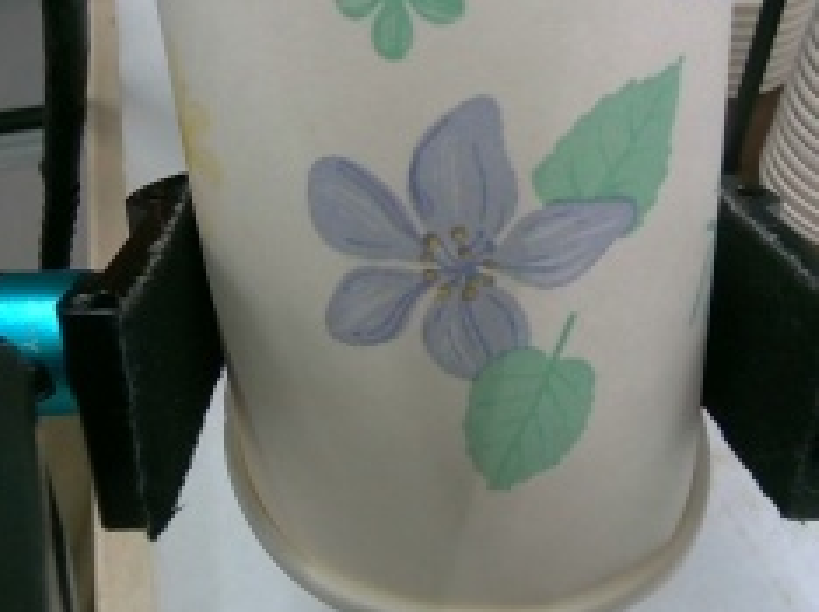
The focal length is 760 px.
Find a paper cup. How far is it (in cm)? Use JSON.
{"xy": [442, 12], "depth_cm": 6.4}
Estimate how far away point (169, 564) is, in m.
0.186
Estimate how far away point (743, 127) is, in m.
0.251
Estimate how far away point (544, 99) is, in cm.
6.8
